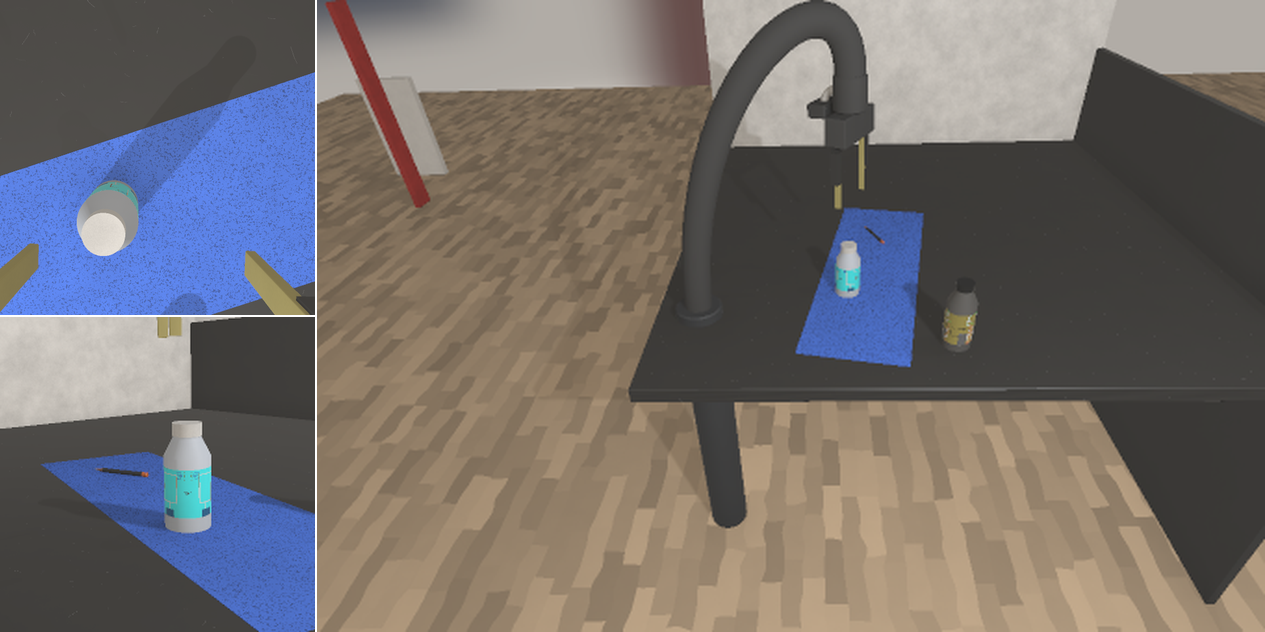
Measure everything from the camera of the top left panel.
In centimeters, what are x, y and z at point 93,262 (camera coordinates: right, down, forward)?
(-6.5, 10.5, 34.2)

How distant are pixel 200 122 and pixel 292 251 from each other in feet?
0.52

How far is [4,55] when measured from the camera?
0.33 meters

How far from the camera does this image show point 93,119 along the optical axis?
334mm

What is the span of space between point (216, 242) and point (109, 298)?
0.12 m

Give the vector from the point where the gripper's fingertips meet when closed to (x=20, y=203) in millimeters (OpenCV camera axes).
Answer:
(-129, 1, 184)

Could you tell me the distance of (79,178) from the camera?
1.103 feet

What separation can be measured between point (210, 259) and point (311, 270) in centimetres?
10.2

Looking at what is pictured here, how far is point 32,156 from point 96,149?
0.06m

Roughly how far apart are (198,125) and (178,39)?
8.5 cm

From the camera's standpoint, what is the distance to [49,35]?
0.33 metres

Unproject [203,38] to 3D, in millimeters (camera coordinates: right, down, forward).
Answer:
(45, -115, 336)

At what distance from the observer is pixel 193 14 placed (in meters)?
0.33

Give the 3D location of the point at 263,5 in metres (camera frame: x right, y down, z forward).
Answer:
(0.103, -0.147, 0.338)

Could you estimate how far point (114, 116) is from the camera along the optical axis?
0.34 meters

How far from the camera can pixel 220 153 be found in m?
0.34

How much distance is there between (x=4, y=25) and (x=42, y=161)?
13.7 centimetres

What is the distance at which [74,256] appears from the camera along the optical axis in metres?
0.34

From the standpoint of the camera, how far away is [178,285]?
1.143ft
